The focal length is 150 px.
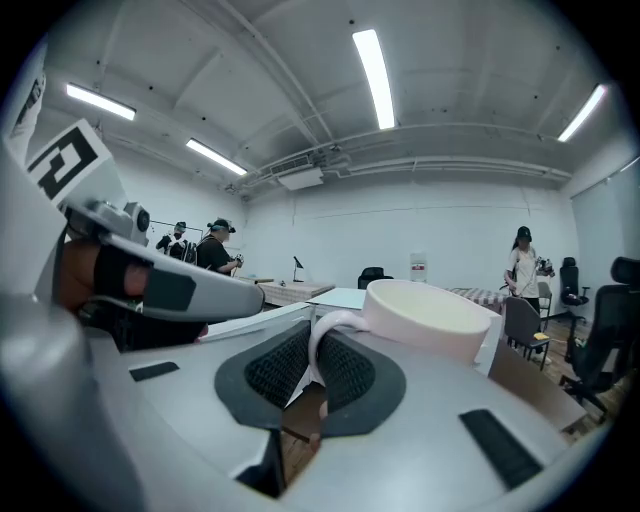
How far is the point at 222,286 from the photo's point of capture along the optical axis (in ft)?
0.292

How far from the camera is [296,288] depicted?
2.172 metres

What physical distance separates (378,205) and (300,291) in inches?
80.59

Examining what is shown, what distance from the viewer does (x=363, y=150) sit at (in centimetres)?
244.0

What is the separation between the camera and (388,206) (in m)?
2.548

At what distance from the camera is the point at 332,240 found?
2.968 meters

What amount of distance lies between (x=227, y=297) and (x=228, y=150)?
3650mm

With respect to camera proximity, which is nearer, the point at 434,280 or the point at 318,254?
the point at 434,280

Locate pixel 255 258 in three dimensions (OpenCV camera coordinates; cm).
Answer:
(-167.8, 17.1, 387.4)

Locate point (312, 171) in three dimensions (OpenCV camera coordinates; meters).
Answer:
(-0.106, -1.478, 2.583)

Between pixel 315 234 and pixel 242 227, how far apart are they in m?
2.417

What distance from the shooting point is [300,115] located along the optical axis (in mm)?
1857

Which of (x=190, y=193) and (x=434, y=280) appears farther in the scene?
(x=190, y=193)

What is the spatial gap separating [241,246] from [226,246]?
0.488 m

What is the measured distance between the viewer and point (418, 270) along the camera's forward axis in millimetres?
2182

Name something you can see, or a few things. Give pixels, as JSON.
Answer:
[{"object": "cup", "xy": [425, 314]}]

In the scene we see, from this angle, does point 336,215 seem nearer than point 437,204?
No

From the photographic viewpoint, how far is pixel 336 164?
2.458 meters
